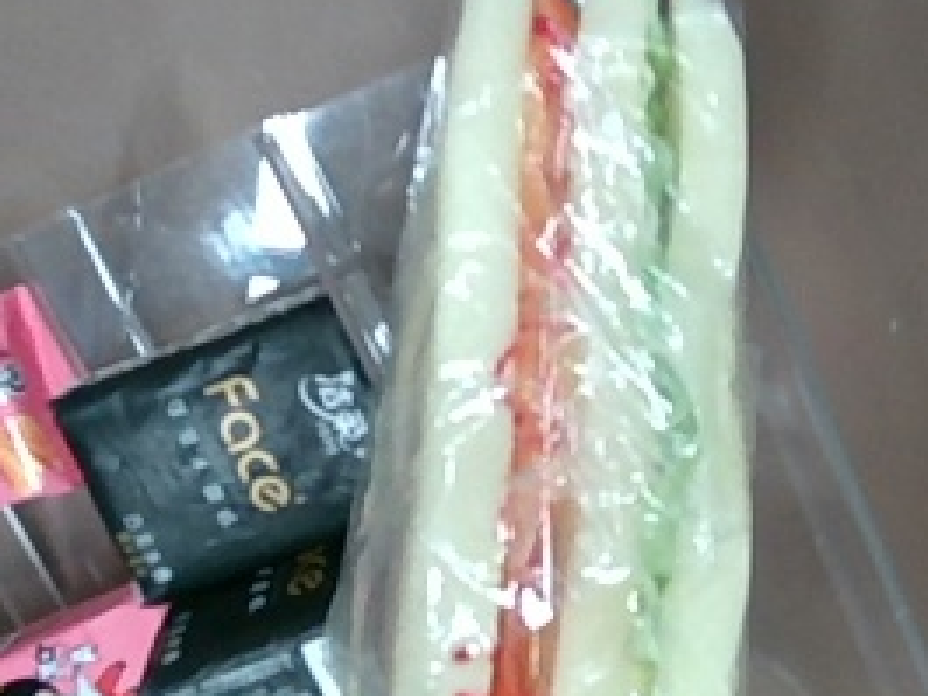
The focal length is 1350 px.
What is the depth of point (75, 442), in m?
0.30
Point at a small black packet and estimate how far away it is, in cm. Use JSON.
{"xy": [218, 449], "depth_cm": 30.0}
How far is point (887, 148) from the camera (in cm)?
40.2
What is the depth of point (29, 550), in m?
0.44
